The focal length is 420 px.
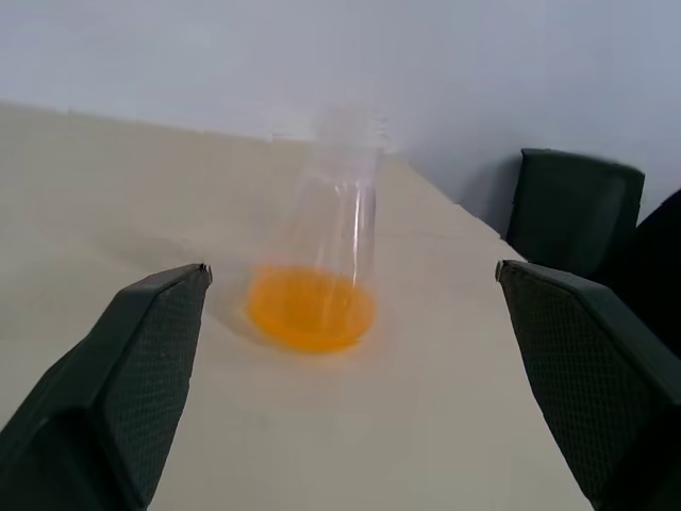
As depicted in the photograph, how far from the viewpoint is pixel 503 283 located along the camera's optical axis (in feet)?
0.331

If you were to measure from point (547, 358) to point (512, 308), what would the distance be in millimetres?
18

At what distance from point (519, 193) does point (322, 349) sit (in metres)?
0.705

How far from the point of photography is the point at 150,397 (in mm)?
68

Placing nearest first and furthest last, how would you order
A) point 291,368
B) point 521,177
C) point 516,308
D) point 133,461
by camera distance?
1. point 133,461
2. point 516,308
3. point 291,368
4. point 521,177

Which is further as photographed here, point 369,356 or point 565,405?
point 369,356

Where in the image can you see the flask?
[335,245]

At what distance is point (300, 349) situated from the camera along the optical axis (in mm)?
288

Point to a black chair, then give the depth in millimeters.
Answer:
(575,201), 855 millimeters

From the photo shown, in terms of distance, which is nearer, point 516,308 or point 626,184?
point 516,308

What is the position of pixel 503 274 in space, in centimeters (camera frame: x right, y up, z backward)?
(4.1, -0.5, -10.0)

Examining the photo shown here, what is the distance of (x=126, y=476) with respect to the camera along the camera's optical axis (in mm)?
61

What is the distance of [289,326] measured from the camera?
0.292 metres

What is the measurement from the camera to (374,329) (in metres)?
0.320

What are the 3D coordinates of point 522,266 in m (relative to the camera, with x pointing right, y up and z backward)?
(0.042, -0.003, -0.093)

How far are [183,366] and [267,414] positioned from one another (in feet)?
0.552

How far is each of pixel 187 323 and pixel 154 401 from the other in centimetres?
2.1

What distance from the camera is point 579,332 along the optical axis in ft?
0.230

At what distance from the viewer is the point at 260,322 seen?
0.967 feet
